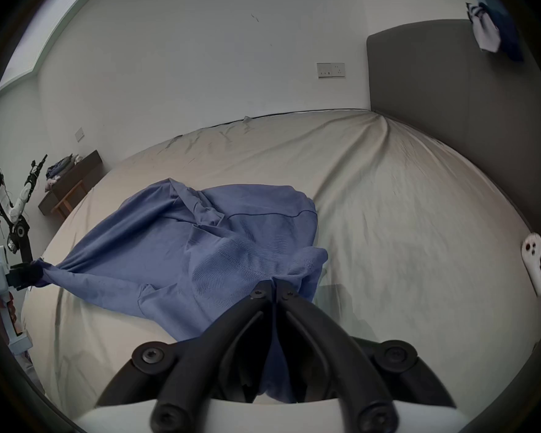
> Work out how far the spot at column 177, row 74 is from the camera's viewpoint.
approximately 73.6cm
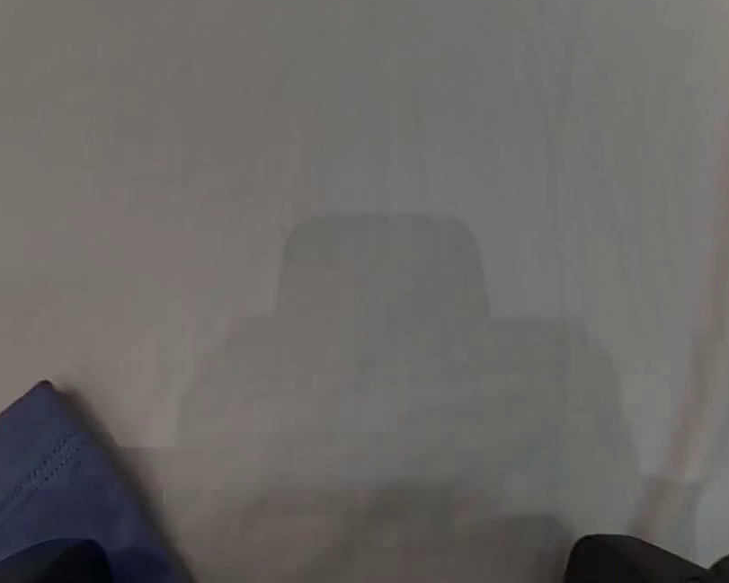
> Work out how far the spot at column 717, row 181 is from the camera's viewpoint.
approximately 11.7cm
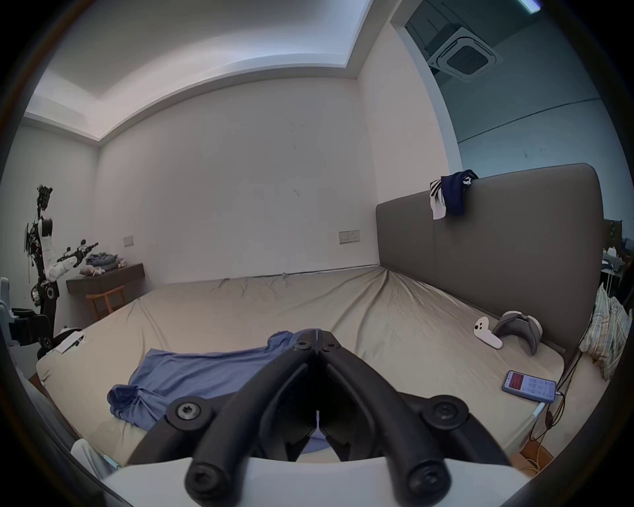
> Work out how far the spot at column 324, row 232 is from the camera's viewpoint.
approximately 149.6cm
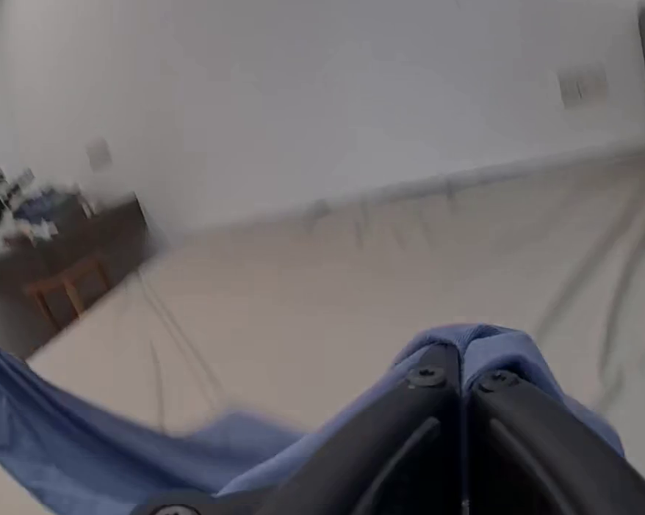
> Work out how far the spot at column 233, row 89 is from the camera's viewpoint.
approximately 158.7cm
